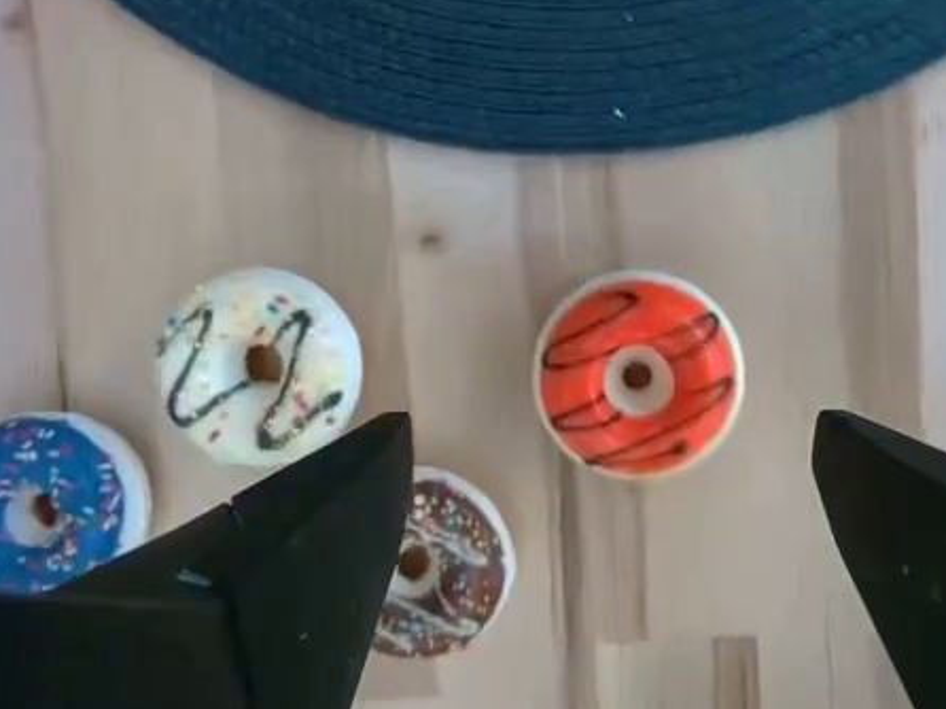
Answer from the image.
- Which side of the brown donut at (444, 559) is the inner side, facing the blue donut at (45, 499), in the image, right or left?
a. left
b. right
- a
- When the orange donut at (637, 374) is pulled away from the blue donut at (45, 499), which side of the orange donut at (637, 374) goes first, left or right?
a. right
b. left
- a
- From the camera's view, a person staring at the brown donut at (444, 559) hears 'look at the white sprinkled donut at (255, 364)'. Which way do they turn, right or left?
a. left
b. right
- a
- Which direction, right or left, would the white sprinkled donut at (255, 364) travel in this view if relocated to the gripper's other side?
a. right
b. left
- a
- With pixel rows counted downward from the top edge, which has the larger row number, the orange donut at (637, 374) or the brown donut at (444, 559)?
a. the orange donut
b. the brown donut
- b
